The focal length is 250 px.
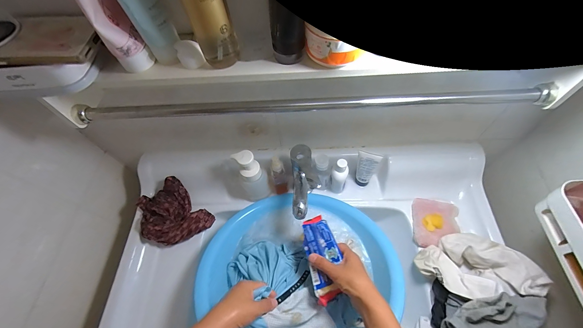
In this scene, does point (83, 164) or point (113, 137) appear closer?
point (83, 164)

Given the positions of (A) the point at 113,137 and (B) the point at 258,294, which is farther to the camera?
(A) the point at 113,137

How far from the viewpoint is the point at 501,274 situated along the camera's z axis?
0.488m

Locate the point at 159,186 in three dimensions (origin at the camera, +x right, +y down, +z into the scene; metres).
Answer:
(-0.330, 0.057, 0.635)

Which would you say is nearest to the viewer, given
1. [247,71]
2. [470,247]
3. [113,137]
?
[247,71]

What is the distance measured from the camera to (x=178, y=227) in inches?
22.69

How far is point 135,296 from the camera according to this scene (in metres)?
0.539

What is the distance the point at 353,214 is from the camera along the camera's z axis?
0.585 meters

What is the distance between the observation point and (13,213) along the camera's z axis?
43.8cm

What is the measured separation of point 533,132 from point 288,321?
619 mm

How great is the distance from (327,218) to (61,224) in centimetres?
56.5

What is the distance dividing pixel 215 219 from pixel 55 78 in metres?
0.404

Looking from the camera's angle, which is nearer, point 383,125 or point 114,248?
point 383,125

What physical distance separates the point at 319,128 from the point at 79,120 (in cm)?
43.1

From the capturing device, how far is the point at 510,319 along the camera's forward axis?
42.3 centimetres

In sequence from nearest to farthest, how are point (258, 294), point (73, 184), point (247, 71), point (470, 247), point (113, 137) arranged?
1. point (247, 71)
2. point (258, 294)
3. point (470, 247)
4. point (73, 184)
5. point (113, 137)

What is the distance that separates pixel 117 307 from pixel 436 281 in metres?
0.645

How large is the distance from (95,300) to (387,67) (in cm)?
78.6

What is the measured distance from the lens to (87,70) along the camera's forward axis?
315 millimetres

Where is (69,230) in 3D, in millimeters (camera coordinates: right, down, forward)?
(-473, 141, 541)

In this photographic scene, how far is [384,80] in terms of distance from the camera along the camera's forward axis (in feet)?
1.591

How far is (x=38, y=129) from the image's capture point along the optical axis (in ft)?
1.578

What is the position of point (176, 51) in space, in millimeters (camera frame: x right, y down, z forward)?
(-140, -137, 310)
